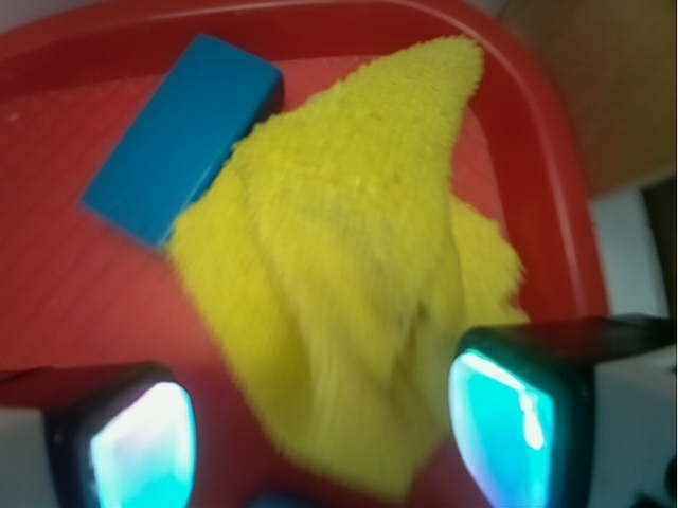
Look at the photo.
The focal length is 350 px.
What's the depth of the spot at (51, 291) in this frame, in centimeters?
roughly 10.9 centimeters
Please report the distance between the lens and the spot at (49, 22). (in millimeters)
roughly 107 millimeters
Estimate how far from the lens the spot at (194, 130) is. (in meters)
roughly 0.105 meters
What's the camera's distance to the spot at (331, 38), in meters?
roughly 0.125 meters
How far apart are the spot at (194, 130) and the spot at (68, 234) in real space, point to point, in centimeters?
roughly 5.6 centimeters
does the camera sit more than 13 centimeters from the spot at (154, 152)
no
